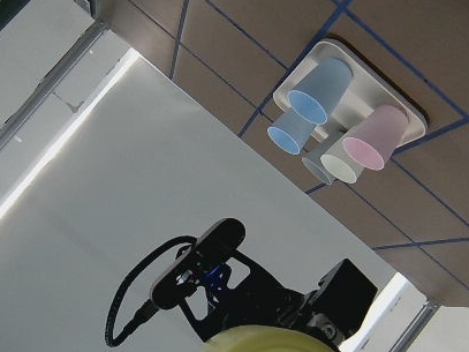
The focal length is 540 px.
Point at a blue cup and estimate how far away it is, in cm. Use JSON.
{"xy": [317, 94], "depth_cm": 82.6}
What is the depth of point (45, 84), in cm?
142.0
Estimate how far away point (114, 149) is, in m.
2.56
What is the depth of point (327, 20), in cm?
78.6
